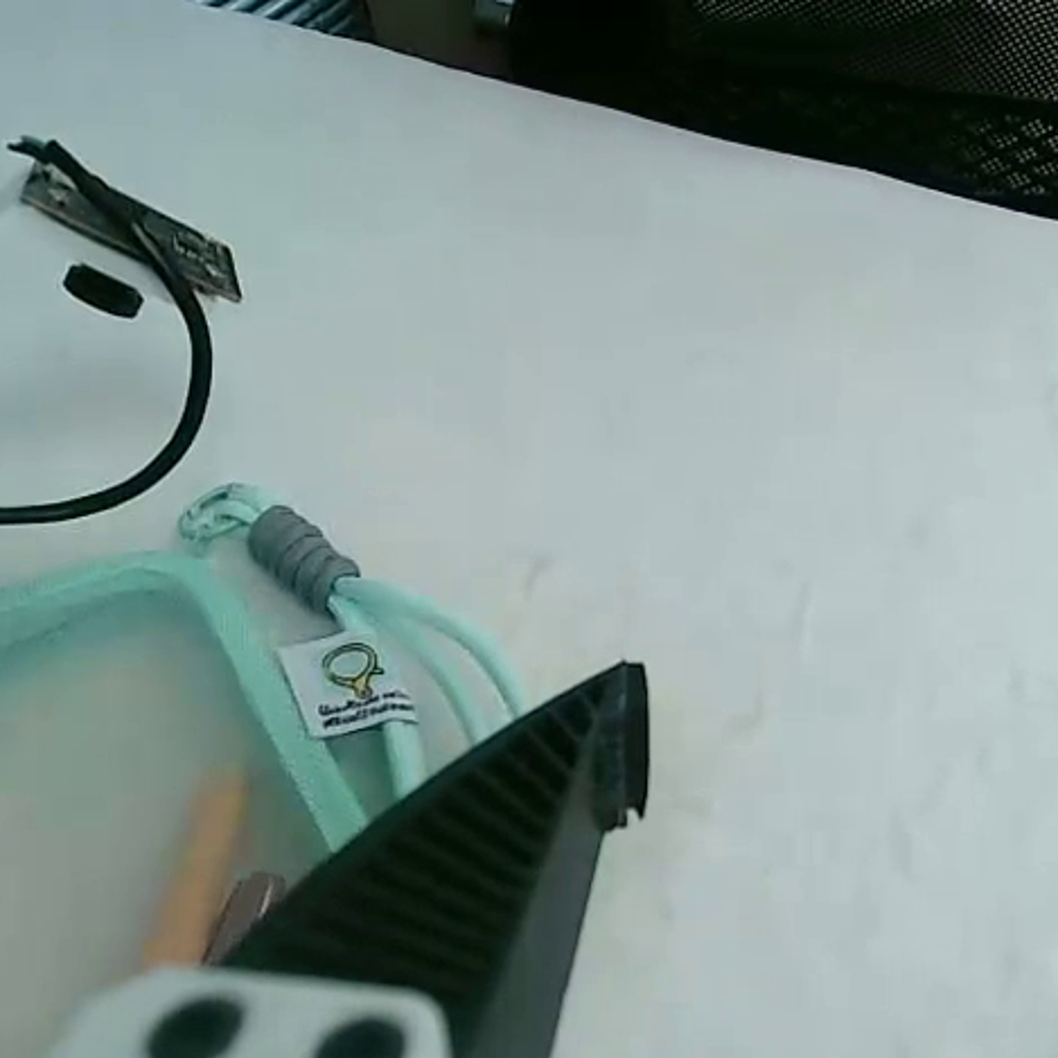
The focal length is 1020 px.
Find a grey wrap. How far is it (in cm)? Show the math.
Pixel: (287, 542)
Edge pixels: (278, 581), (320, 531)
Apparent span = √((320 − 278)² + (581 − 531)²) = 65 px
Physical span ≈ 1.7 cm
Depth = focal length × physical span / apparent span = 1020 × 1.7 / 65 = 26.7 cm
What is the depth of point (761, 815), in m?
0.250
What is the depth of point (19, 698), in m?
0.261
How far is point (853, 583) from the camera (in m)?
0.297
